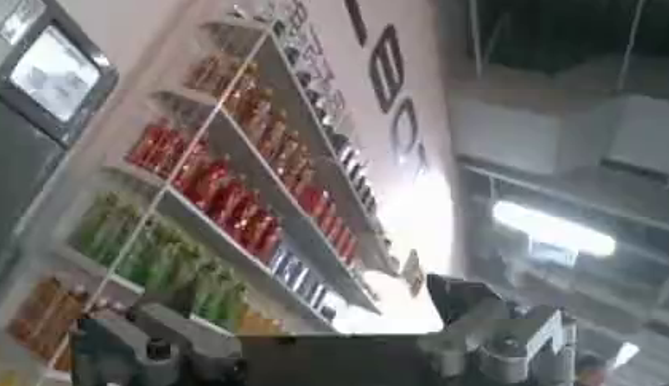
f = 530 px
<question>What's the front-to-back distance from the surface at column 363, row 59 to the surface at column 663, row 11, relative to the camera (metres)?</question>
<answer>~0.72m</answer>
<question>Please tell me the depth of the surface at column 637, row 158 as seen from the camera. [metres]</question>
<answer>~5.05m</answer>
<question>The surface at column 652, row 246 closer than the surface at column 34, row 66? (Y/N)</question>
<answer>N</answer>
<question>The surface at column 561, row 55 — depth (metres)?</question>
<answer>~4.65m</answer>
<question>I need to know: is the surface at column 481, row 50 over 11m from the camera? (Y/N)</question>
<answer>N</answer>
